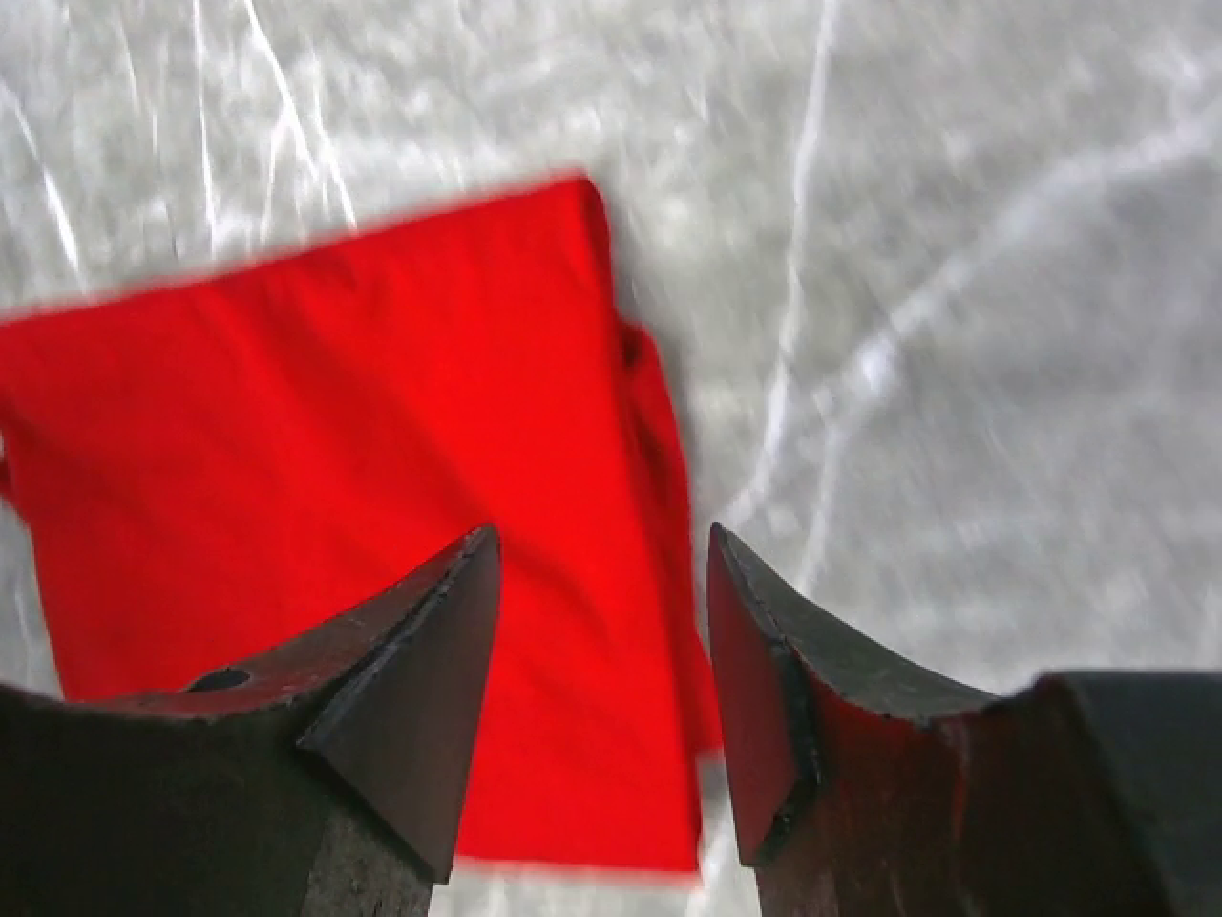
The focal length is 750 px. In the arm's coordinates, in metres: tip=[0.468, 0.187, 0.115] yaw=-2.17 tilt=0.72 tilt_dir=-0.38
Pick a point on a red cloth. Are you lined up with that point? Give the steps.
Red cloth: pixel (243, 447)
Spot straight below the gripper: (665, 463)
Offset right in the image ≈ -0.147 m
Offset up in the image ≈ 0.000 m
Image right, in the arm's axes = (cos(yaw), sin(yaw)) = (cos(-2.17), sin(-2.17)) = (-0.564, -0.826)
Image up, in the arm's axes = (-sin(yaw), cos(yaw)) = (0.826, -0.564)
Move = offset right · image right + offset up · image up = -0.147 · (-0.564, -0.826) + 0.000 · (0.826, -0.564) = (0.083, 0.121) m
Target = tip + move = (0.468, 0.187) + (0.083, 0.121) = (0.551, 0.308) m
Length of the move = √(0.083² + 0.121²) = 0.147 m
Lined up (within 0.02 m)? 0.147 ≥ 0.02, so no
